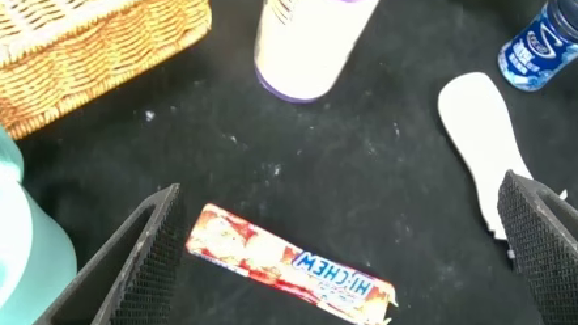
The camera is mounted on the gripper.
need width of the red Hi-Chew stick at (289, 267)
I need it in cm. 2.6 centimeters
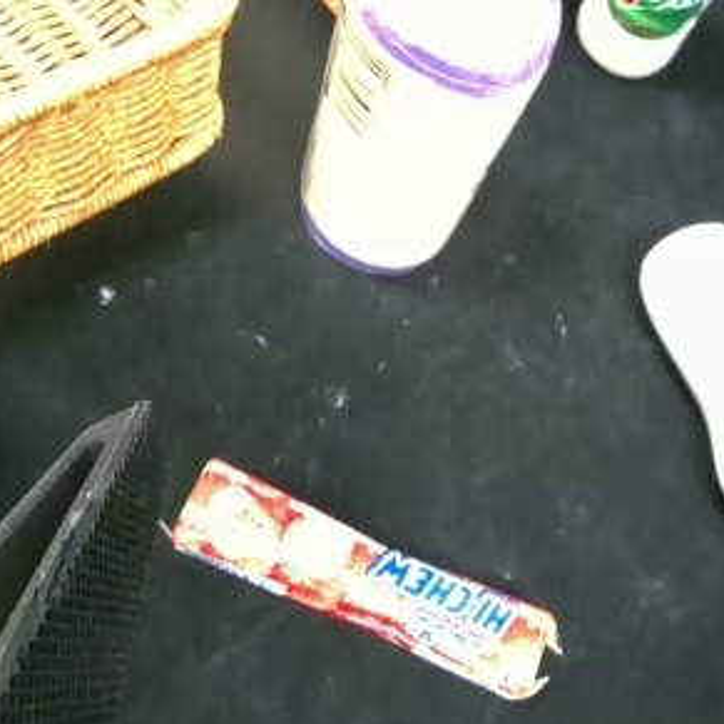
need width of the candy stick at (359, 578)
I need it in cm. 2.7 centimeters
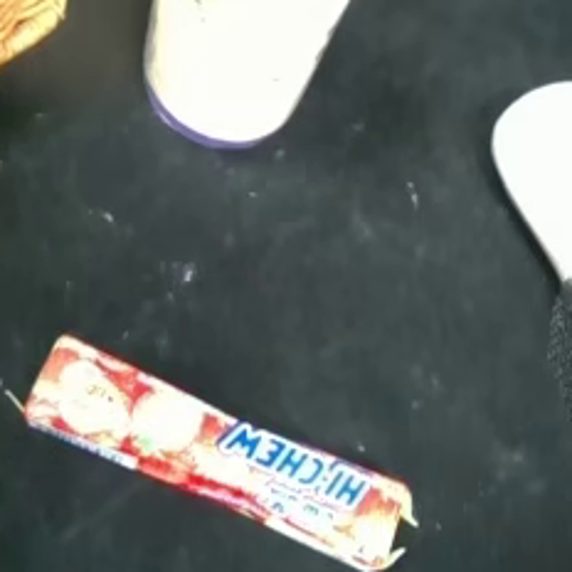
need width of the red Hi-Chew candy stick at (220, 452)
I need it in cm. 2.6 centimeters
